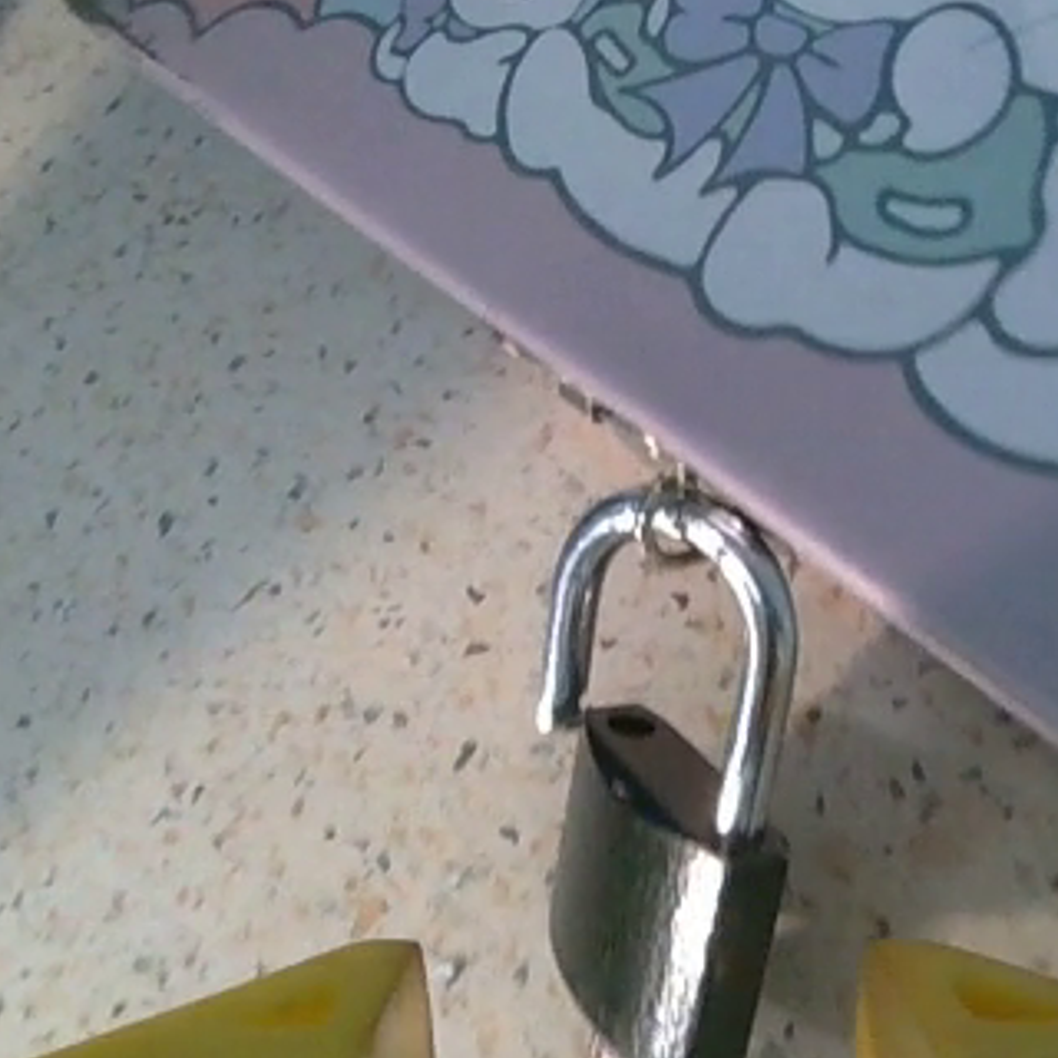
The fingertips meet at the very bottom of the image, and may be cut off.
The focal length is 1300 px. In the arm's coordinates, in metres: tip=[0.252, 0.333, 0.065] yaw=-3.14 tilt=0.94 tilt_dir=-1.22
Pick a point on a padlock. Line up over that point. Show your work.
Padlock: at (672, 854)
Where the gripper would land: (793, 1023)
Gap right in the picture ≈ -0.007 m
Gap up in the picture ≈ 0.015 m
Picture right, in the arm's axes = (cos(yaw), sin(yaw)) = (cos(-3.14), sin(-3.14)) = (-1.000, -0.002)
Picture up, in the arm's axes = (-sin(yaw), cos(yaw)) = (0.002, -1.000)
Move = gap right × picture right + gap up × picture up = -0.007 × (-1.000, -0.002) + 0.015 × (0.002, -1.000) = (0.007, -0.015) m
New position = tip + move = (0.252, 0.333) + (0.007, -0.015) = (0.259, 0.318) m
Distance to move = √(0.007² + (-0.015)²) = 0.017 m
Lined up to begin with (within 0.02 m)? 0.017 < 0.02, so yes
